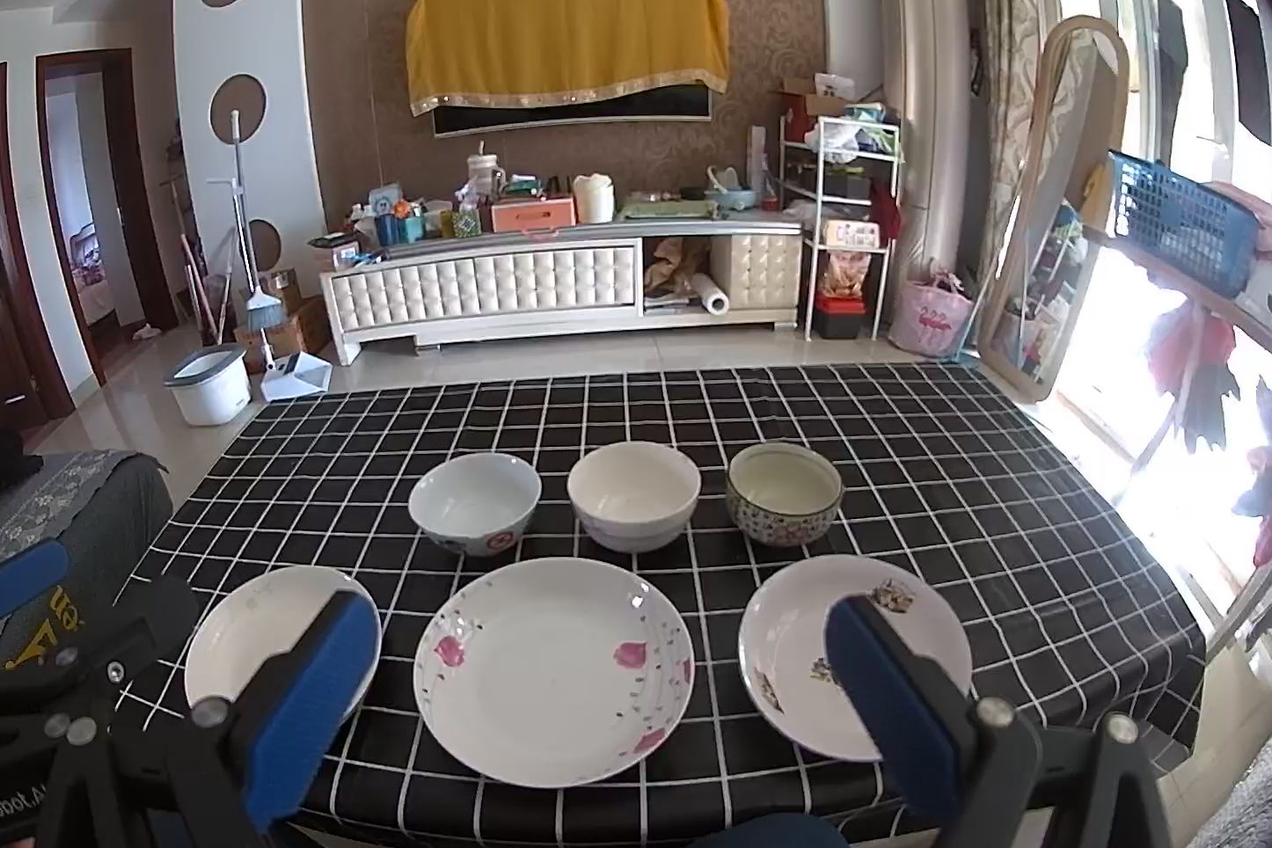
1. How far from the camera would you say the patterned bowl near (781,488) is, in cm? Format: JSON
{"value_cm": 48}
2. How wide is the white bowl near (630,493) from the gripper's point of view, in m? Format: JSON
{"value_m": 0.11}
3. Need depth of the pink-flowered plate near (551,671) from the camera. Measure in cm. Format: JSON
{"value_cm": 35}
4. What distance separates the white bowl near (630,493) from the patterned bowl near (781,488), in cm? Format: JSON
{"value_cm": 14}
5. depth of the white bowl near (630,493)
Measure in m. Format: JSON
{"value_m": 0.49}
